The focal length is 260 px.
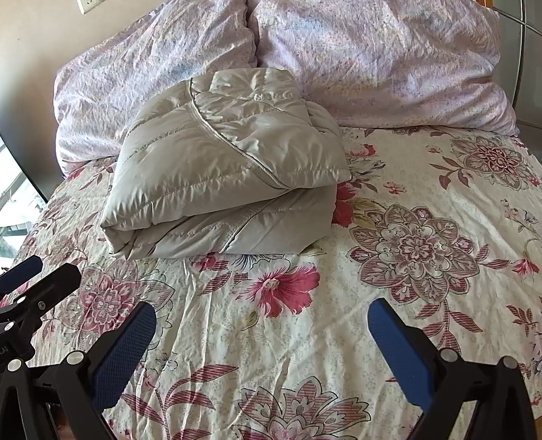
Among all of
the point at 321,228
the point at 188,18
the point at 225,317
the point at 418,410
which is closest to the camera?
the point at 418,410

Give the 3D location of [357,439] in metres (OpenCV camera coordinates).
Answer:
(0.070, 0.170, 0.135)

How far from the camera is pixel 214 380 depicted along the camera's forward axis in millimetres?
188

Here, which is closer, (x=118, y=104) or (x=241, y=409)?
(x=241, y=409)

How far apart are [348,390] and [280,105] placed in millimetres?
299

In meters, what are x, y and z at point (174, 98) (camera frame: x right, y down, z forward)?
(-0.143, -0.186, 0.335)

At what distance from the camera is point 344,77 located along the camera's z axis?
1.283 feet

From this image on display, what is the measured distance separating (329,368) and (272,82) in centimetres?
34.9

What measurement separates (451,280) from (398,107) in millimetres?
321

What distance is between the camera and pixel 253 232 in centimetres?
25.3

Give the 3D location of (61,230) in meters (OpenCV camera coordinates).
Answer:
(-0.424, 0.016, 0.387)

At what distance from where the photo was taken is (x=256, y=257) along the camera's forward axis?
0.892 feet

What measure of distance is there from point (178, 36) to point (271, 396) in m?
0.587

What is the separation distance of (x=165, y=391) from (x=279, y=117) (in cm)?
30.1

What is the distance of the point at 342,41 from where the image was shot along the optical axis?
34.8 cm

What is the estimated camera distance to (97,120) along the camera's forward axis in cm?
48.8

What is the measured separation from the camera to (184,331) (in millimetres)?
223

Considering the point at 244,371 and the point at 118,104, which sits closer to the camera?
the point at 244,371

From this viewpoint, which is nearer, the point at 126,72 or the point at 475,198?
the point at 475,198

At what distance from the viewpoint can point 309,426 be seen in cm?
15.1

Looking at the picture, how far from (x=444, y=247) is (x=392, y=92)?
0.298m

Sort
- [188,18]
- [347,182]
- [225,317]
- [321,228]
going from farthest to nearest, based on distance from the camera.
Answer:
[188,18], [347,182], [321,228], [225,317]

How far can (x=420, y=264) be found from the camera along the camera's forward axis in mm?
229
